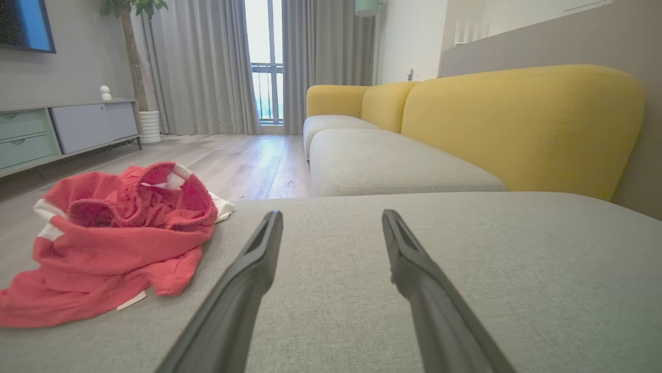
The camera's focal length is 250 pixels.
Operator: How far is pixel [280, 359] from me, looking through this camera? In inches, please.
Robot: 7.5
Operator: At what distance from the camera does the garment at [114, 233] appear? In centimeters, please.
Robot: 23.0
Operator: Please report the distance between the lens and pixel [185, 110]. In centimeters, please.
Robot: 349.5
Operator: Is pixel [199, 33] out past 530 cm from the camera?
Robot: Nope.
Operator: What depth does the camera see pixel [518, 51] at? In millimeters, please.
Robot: 1122
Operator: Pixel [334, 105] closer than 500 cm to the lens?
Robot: Yep.
